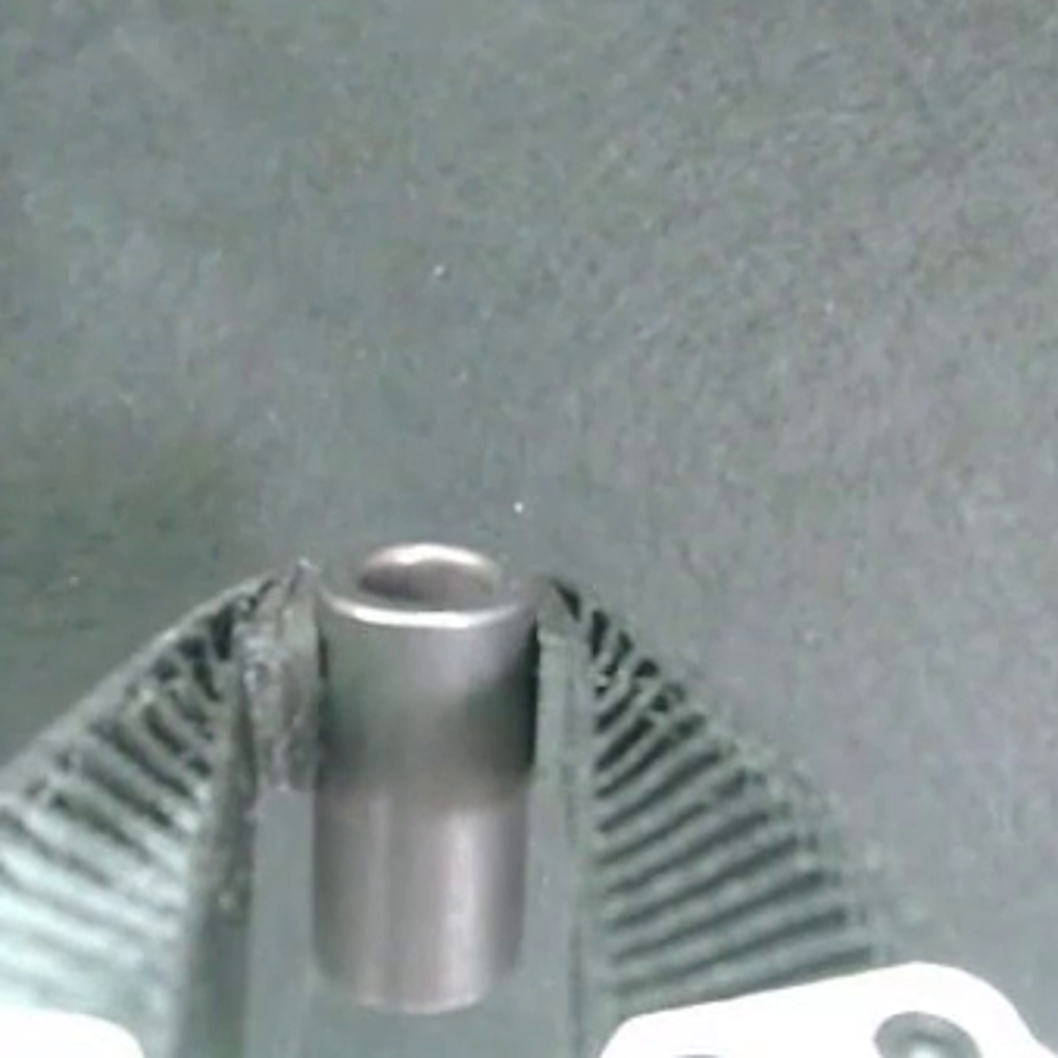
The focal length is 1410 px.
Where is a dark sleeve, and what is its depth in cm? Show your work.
Pixel: (413, 862)
Edges: (427, 544), (427, 1012)
Span in pixels = 1012 - 544 = 468 px
True span ≈ 4.2 cm
Distance = focal length * true span / span in pixels = 1410 * 4.2 / 468 = 12.7 cm
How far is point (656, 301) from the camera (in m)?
0.182
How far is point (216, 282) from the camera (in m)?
0.186
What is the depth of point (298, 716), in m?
0.120
